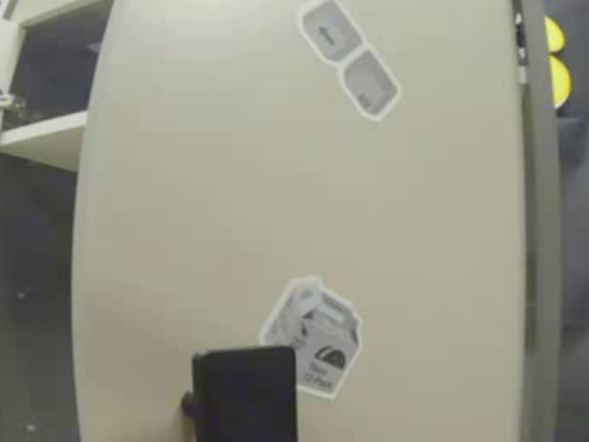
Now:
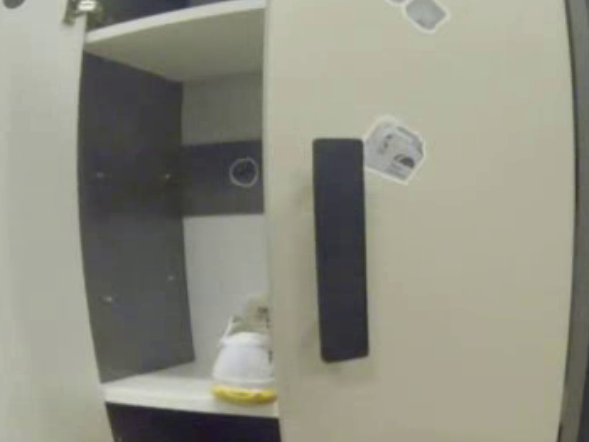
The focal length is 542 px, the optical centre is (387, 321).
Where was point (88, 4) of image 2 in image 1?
[5, 99]
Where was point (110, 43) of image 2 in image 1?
[33, 143]
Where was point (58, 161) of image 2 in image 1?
out of view
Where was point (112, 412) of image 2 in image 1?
out of view
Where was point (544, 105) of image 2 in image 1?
[487, 237]
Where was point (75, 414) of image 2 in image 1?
out of view
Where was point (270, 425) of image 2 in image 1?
out of view
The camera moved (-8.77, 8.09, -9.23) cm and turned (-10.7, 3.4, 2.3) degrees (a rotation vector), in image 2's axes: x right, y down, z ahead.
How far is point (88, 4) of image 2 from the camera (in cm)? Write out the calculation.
Same point in image 1: (5, 99)
Lens distortion: too large to triangulate
Estimated depth: about 41.2 cm
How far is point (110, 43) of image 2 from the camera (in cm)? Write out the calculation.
Same point in image 1: (33, 143)
Lens distortion: too large to triangulate
Estimated depth: about 45.6 cm
